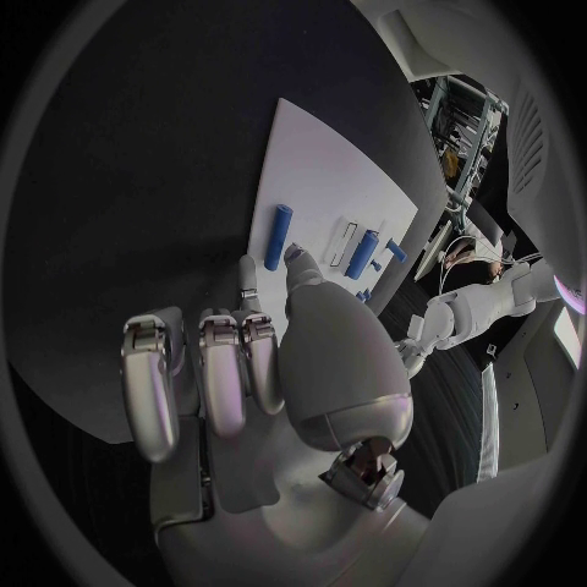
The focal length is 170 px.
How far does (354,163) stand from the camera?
14.9 cm

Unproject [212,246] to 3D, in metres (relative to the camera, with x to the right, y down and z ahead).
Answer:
(-0.065, -0.031, 0.127)

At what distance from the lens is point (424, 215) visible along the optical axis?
375mm

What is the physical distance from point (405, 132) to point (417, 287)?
2.557 meters

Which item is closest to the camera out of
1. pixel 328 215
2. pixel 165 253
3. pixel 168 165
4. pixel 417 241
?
pixel 168 165

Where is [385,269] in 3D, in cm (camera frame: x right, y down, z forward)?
(27.3, -5.4, 41.7)

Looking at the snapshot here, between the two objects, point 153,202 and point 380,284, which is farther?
point 380,284

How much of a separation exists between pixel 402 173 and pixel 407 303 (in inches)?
75.33

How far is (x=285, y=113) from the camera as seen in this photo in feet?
0.295

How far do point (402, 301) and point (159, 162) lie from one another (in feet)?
6.945

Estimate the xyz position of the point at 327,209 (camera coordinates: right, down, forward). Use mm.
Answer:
(42, -74, 169)

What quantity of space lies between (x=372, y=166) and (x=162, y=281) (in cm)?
24.6

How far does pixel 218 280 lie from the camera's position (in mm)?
150

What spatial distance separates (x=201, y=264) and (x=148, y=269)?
0.150ft

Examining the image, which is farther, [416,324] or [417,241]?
[417,241]

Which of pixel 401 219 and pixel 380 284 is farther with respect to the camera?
pixel 380 284

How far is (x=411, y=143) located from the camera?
0.173 metres

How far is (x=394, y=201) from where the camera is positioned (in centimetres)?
23.1

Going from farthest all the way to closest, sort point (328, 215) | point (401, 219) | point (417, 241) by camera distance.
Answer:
point (417, 241)
point (401, 219)
point (328, 215)

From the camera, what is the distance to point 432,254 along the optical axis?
1230 mm

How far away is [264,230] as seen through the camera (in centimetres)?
14.3

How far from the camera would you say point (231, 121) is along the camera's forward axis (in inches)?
3.13

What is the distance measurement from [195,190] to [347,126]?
0.466 feet
